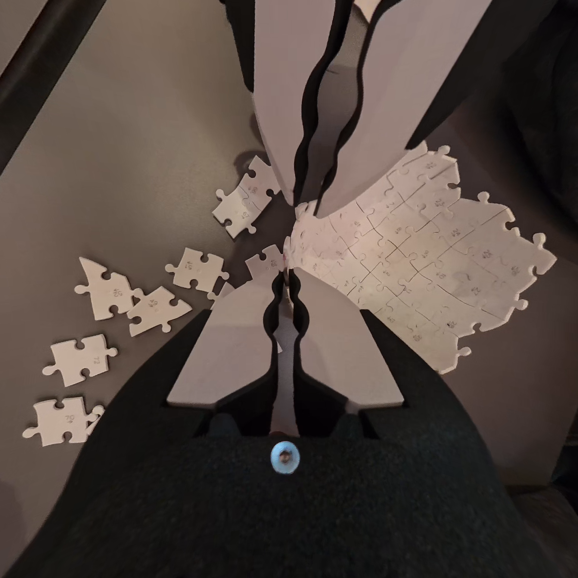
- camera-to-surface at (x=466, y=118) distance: 0.227 m.
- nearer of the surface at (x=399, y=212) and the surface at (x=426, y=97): The surface at (x=426, y=97).
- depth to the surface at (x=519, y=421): 0.268 m.
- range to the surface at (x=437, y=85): 0.075 m.
